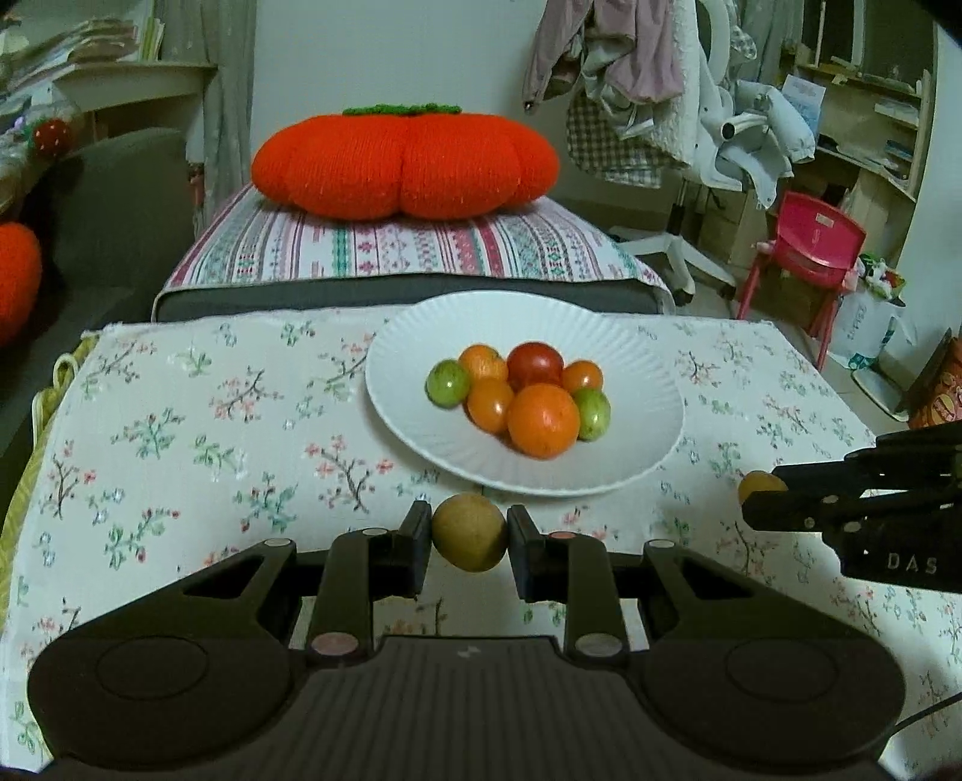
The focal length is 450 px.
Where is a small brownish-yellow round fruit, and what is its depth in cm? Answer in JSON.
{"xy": [469, 532], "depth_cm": 14.4}
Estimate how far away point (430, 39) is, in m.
1.296
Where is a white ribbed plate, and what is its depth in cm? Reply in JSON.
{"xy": [650, 373], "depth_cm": 31.2}
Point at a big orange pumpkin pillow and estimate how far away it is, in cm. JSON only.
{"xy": [403, 163], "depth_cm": 37.3}
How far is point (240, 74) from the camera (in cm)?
117.3
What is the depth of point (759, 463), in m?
0.303
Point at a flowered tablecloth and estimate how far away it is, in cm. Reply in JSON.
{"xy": [199, 433], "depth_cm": 26.3}
